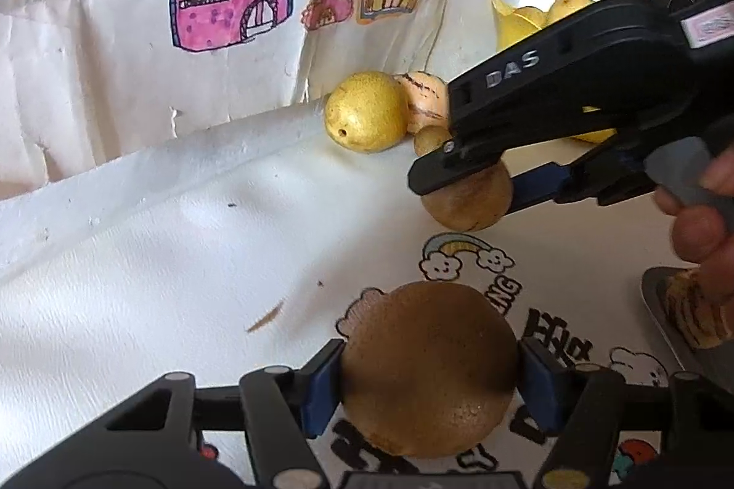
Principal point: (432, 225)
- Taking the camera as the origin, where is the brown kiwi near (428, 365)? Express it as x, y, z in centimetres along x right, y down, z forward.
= (-0.1, 3.5, 12.3)
